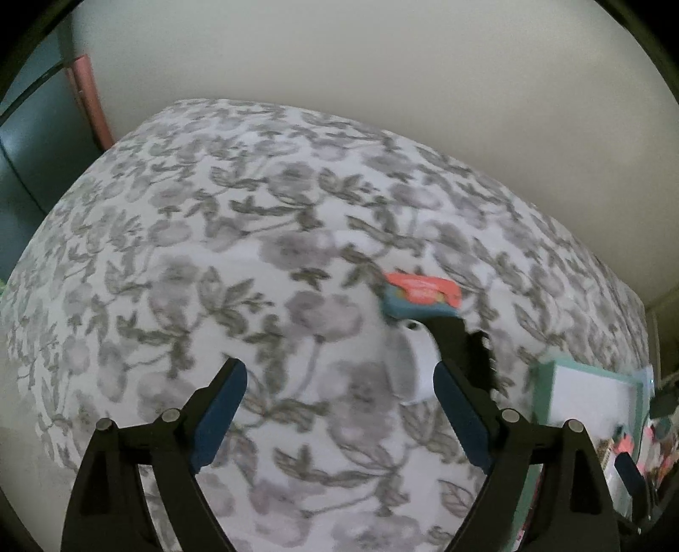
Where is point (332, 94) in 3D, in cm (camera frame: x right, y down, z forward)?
(-1.1, -36.6, 38.3)

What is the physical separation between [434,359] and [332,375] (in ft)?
0.271

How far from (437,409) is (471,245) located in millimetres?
188

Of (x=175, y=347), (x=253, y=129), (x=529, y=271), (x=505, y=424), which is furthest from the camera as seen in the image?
(x=253, y=129)

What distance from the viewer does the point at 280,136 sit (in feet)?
1.149

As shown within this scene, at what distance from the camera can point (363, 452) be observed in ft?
0.581

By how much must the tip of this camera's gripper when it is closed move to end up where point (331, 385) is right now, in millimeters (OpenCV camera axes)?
(-5, 40, 70)

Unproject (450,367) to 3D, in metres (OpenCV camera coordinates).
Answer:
(0.047, 0.032, 0.099)

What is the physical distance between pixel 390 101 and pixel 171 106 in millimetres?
547

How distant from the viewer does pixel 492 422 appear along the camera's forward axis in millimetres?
65

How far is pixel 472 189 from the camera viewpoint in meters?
0.324

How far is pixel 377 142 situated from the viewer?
0.356 meters

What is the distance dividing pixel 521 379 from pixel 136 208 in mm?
521

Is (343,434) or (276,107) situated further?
(276,107)

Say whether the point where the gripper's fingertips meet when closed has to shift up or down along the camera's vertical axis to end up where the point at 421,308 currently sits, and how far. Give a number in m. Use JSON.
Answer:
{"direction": "up", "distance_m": 0.020}

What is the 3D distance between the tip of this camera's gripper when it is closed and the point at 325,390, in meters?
0.081

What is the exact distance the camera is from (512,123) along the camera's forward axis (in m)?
0.283

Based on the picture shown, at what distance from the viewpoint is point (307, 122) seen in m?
0.376

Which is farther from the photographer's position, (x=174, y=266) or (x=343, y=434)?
(x=174, y=266)

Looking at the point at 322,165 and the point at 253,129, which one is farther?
the point at 253,129

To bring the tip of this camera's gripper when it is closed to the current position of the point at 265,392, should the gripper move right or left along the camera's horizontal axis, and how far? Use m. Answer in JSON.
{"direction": "left", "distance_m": 0.058}

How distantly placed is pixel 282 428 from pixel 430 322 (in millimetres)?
143

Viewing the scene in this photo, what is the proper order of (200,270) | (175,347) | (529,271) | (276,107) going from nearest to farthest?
(175,347), (200,270), (529,271), (276,107)

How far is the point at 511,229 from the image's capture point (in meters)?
0.296

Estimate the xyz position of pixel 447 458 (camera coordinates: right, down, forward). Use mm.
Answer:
(93, 142, 175)

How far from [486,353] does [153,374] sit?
29.4 centimetres

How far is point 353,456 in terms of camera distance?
6.90 inches
